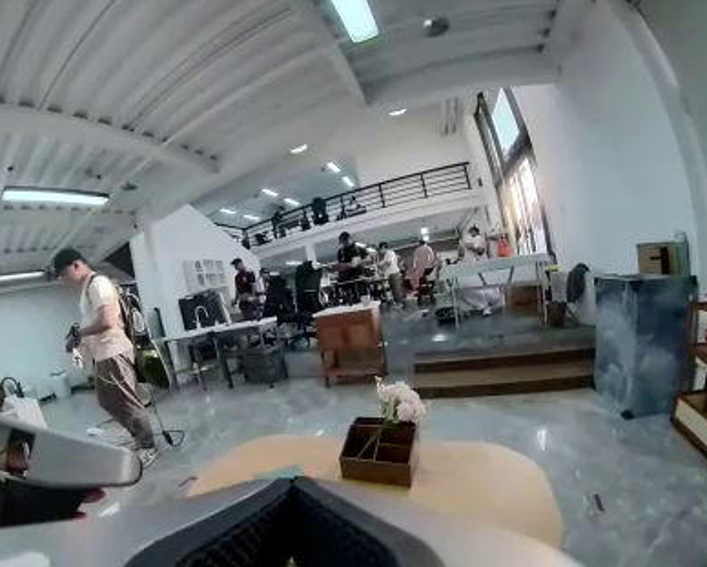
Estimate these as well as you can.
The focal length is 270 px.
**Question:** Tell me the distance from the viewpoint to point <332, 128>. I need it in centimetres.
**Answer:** around 277.0 cm

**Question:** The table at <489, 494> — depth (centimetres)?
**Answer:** around 50.2 cm

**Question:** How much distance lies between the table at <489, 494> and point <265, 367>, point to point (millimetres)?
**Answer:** around 2913 mm

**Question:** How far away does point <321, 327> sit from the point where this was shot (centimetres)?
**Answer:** around 265.9 cm

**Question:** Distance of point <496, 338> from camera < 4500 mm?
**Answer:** yes

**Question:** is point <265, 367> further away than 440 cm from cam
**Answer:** no

